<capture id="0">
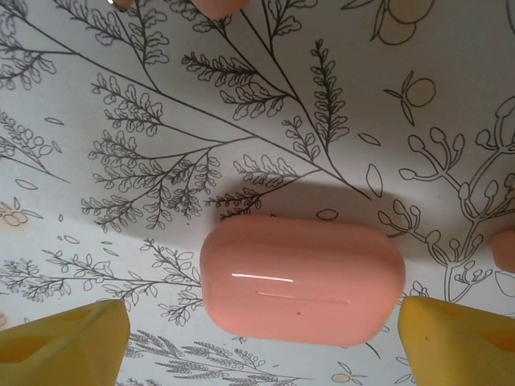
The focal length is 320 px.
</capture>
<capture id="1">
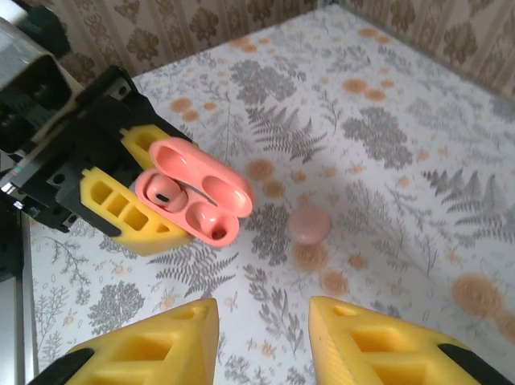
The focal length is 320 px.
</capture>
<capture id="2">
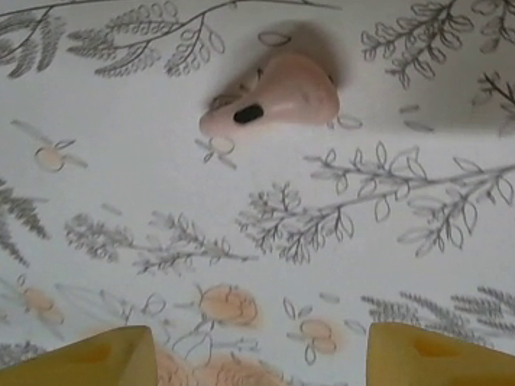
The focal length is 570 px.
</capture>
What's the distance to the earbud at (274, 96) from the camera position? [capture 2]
10.6 cm.
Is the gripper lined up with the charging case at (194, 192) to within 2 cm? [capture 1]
Nope.
